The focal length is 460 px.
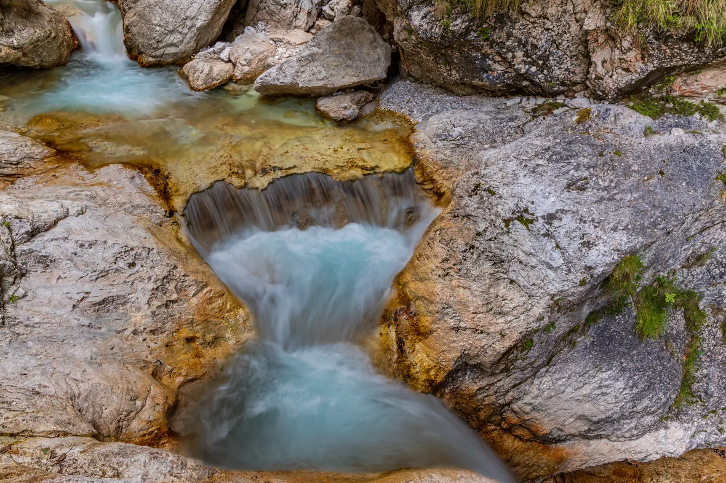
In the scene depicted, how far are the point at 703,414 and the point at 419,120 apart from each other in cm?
575

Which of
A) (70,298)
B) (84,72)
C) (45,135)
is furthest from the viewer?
(84,72)

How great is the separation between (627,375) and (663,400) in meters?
0.59

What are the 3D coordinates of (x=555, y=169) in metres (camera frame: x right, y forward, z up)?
(2.25, 5.36, 0.84)

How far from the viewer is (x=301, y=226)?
689 cm

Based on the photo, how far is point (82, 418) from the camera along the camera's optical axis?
3800 mm

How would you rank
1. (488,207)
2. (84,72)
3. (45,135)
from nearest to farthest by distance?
(488,207) → (45,135) → (84,72)

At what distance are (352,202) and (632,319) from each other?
13.1ft

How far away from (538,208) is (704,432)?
330 cm

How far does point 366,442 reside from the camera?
5153 millimetres

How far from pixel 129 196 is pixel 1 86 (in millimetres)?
4627

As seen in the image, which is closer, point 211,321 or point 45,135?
point 211,321

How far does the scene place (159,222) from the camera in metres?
5.88

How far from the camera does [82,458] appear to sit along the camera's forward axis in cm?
328

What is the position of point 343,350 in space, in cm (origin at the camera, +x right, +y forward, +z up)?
(-26, 593, -142)

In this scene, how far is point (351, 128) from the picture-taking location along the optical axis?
7948mm

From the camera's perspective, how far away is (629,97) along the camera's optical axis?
20.6 feet

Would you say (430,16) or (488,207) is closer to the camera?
(488,207)

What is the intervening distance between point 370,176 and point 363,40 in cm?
297

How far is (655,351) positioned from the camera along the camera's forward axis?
5306mm

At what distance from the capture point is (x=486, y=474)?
5.22 metres

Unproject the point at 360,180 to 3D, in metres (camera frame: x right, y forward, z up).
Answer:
(-0.04, 7.04, 0.94)

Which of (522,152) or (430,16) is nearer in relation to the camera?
(522,152)
